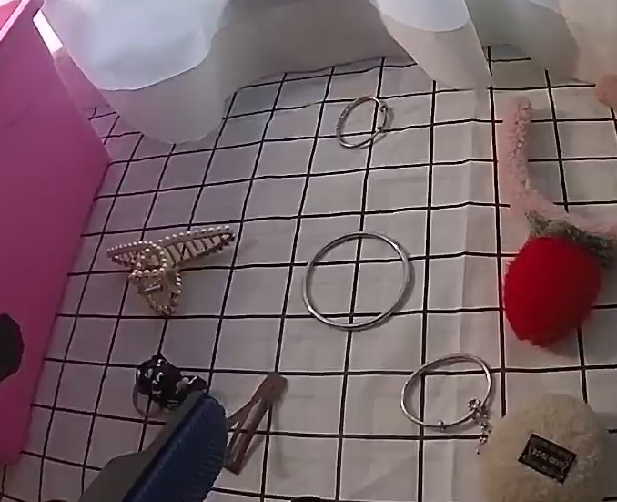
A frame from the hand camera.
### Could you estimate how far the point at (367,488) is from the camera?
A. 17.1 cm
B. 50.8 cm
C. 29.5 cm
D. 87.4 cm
C. 29.5 cm

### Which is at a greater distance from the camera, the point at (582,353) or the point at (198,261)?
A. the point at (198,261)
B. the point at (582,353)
A. the point at (198,261)

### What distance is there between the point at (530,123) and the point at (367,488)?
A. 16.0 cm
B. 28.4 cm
B. 28.4 cm

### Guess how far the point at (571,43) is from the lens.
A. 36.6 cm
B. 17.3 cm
A. 36.6 cm

